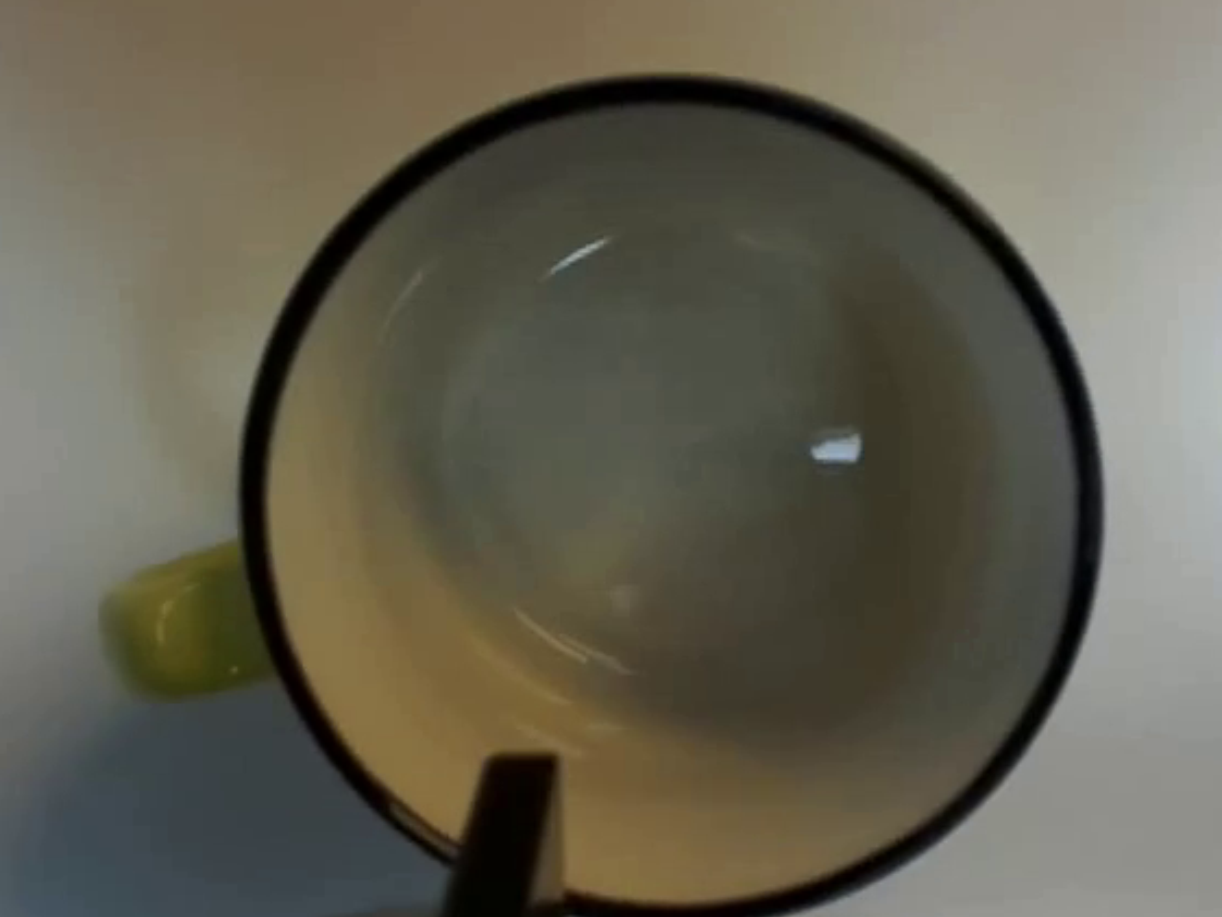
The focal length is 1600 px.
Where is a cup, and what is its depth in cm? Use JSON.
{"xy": [676, 510], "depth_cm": 24.9}
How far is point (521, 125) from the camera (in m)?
0.167
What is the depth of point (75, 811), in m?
0.270
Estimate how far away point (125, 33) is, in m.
0.241
